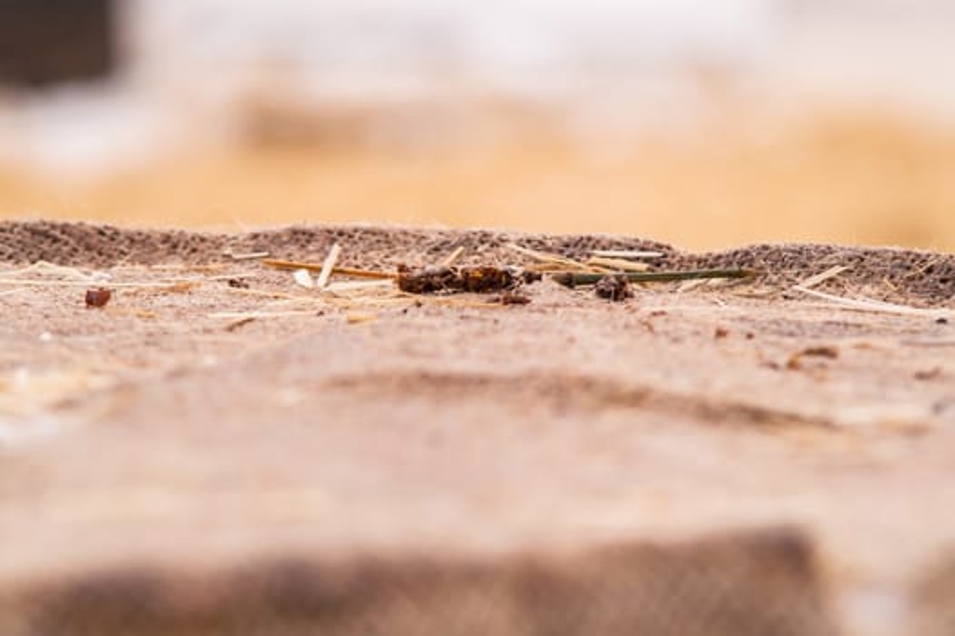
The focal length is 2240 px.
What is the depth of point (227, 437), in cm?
35.4
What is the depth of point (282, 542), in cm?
31.1
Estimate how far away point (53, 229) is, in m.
0.561
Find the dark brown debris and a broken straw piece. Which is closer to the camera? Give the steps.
Dark brown debris: at (462, 278), depth ≈ 48.6 cm
Broken straw piece: at (625, 253), depth ≈ 54.2 cm
Compare the depths: 48.6 < 54.2
Closer to the camera: dark brown debris
